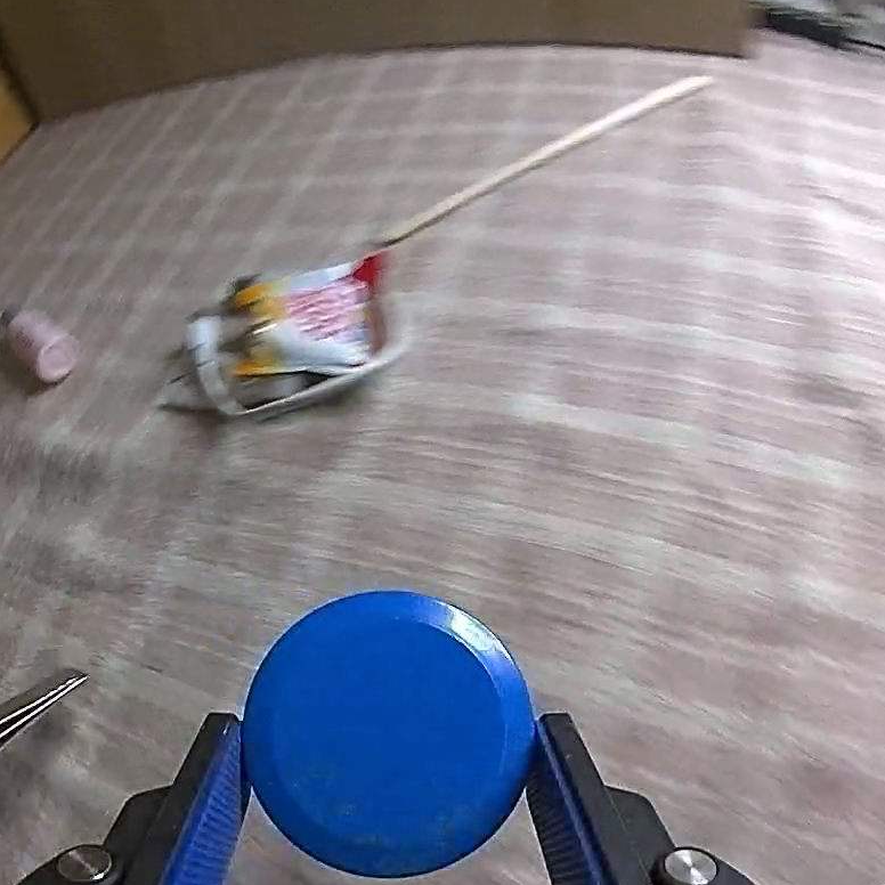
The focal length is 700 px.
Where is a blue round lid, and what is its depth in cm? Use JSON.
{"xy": [384, 716], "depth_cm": 10.8}
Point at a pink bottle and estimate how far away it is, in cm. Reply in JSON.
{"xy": [42, 346], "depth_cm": 28.6}
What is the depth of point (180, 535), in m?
0.230
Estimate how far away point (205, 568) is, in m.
0.221
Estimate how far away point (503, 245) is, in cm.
24.5
